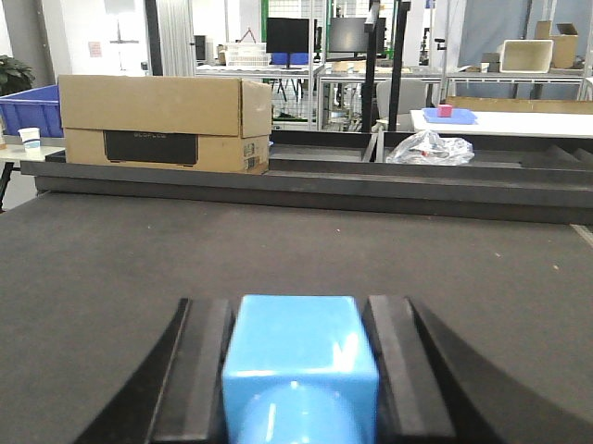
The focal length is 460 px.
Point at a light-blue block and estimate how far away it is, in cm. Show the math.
Position in the image: (301, 355)
Edges: (222, 369), (377, 369)
Apparent span = 377 − 222 = 155 px
True span ≈ 2.9 cm
Distance from the camera = focal length × true span / apparent span = 460 × 2.9 / 155 = 8.6 cm
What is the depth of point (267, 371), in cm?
8.6
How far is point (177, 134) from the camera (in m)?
1.07
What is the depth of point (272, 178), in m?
1.03
